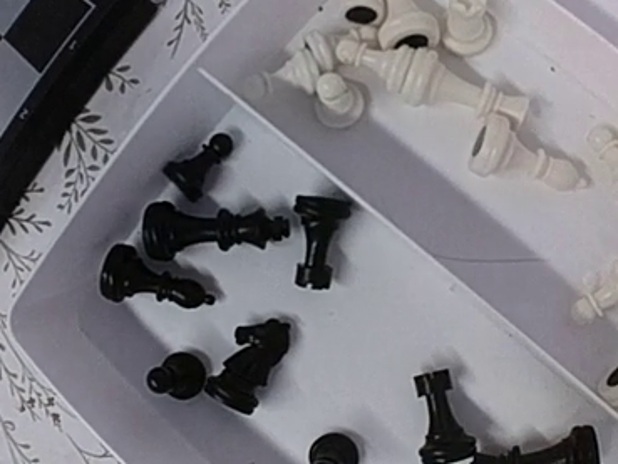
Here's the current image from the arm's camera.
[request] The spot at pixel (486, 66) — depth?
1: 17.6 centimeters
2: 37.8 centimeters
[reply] 1
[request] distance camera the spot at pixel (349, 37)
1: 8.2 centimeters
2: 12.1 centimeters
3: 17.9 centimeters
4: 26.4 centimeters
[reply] 3
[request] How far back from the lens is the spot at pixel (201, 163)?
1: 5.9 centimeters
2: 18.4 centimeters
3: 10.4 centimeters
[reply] 2
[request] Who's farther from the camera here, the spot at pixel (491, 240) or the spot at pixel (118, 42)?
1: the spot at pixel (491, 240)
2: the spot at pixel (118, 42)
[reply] 2
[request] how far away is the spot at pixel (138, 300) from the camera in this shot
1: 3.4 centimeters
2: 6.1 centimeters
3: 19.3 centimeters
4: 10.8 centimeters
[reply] 3
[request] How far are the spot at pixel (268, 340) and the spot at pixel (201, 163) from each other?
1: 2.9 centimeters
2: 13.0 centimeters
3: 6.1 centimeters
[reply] 3
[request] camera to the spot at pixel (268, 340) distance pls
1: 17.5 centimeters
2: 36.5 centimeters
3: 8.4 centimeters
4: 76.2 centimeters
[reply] 1
